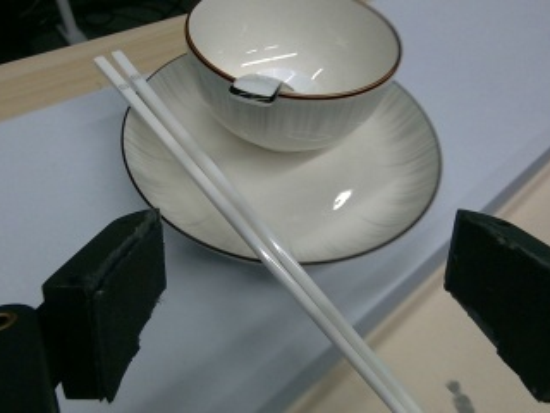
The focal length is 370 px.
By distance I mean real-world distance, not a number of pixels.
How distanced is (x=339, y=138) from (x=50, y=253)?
0.162 meters

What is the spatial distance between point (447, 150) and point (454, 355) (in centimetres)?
14.8

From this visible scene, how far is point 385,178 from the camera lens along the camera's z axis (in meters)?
0.228

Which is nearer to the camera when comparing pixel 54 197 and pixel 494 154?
pixel 54 197

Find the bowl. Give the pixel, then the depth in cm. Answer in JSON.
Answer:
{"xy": [293, 73], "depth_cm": 23.4}

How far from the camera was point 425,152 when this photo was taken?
0.224 meters

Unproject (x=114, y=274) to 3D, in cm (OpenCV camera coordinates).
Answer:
(-2.9, 1.2, 6.8)

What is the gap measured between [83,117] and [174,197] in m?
0.102

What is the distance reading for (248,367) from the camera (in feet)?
0.555

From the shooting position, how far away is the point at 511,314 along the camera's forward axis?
2.92 inches

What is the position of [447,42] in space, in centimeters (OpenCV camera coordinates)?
(16.8, -16.0, 36.2)

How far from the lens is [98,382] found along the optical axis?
6.4cm

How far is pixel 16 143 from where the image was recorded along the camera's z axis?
0.229 m

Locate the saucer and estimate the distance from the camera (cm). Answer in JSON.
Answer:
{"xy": [391, 162], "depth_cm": 23.5}

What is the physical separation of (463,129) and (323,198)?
14.2 cm

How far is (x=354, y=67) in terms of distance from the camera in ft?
0.749

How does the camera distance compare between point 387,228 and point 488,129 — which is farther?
point 488,129

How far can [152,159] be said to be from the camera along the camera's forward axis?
211 mm
